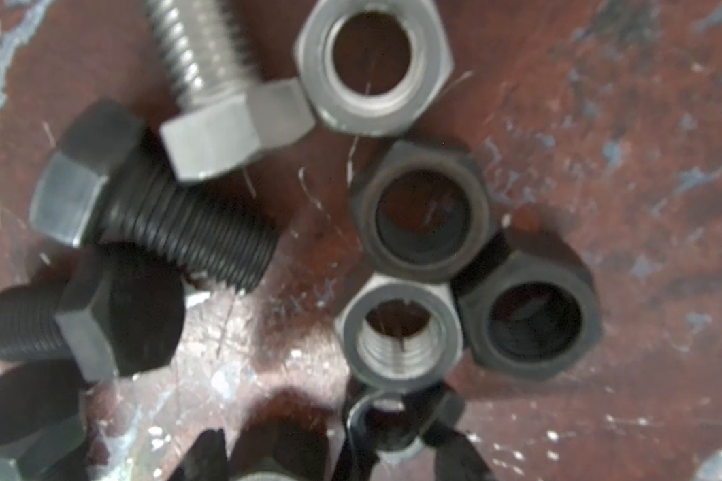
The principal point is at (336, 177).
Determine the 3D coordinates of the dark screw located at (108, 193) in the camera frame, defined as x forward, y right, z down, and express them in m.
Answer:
(0.076, -0.036, 0.001)
